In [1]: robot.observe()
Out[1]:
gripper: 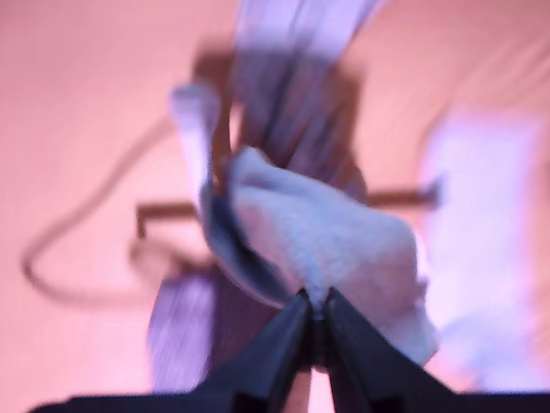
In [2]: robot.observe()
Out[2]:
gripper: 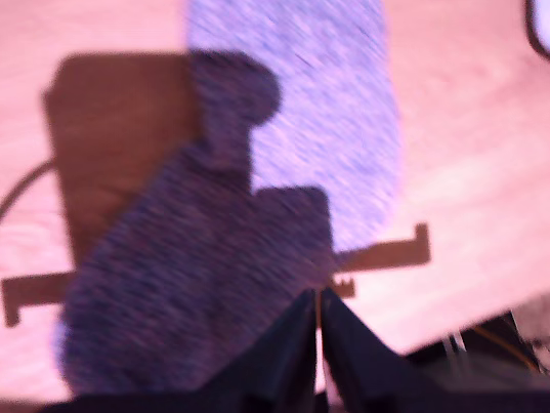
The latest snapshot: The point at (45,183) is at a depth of 19.7 cm.
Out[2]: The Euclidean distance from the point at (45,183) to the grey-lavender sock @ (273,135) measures 9.6 cm.
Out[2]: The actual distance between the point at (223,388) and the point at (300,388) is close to 2.3 cm.
